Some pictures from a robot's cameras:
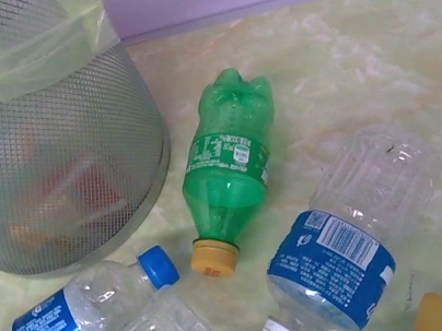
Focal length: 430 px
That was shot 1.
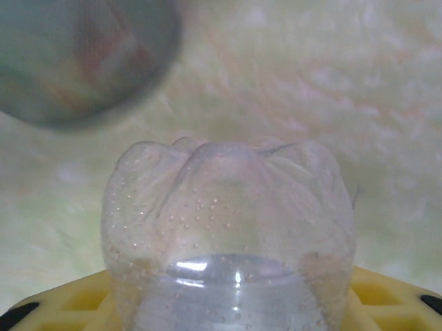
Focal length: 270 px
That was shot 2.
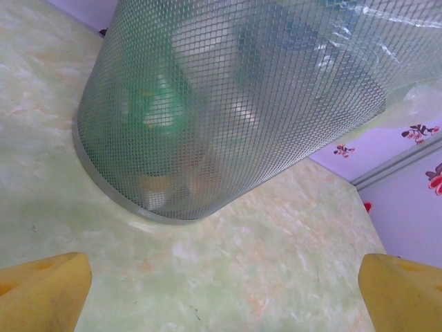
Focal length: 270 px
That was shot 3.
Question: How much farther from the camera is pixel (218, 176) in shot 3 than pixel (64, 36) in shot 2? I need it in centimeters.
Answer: 8.7 cm

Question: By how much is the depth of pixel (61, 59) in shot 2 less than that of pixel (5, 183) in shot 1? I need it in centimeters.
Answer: 7.3 cm

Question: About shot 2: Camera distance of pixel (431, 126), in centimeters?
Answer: 23.5 cm

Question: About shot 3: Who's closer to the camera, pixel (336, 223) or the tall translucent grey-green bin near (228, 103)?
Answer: the tall translucent grey-green bin near (228, 103)

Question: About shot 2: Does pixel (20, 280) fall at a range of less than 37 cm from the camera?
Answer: yes

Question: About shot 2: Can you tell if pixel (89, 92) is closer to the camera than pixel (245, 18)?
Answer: yes

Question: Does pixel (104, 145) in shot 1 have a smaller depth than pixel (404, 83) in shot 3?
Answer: no

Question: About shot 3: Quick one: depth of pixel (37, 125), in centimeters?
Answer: 26.3 cm

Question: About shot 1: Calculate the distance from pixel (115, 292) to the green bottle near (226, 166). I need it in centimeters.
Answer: 11.3 cm

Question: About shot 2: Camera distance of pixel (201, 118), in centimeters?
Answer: 25.7 cm

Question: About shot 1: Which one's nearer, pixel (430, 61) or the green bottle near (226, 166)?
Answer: the green bottle near (226, 166)

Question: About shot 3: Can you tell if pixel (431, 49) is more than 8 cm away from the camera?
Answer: yes

